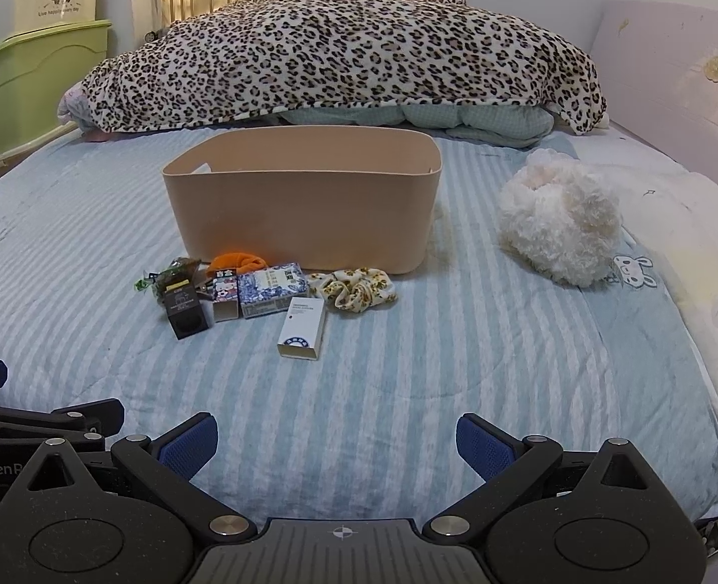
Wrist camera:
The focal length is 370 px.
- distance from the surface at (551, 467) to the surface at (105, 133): 126.5 centimetres
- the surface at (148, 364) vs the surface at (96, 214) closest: The surface at (148, 364)
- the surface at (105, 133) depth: 88.0 centimetres
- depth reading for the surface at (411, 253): 37.1 centimetres
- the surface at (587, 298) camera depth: 38.7 centimetres
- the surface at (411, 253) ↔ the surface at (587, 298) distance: 22.4 centimetres
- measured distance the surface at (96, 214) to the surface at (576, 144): 100.1 centimetres
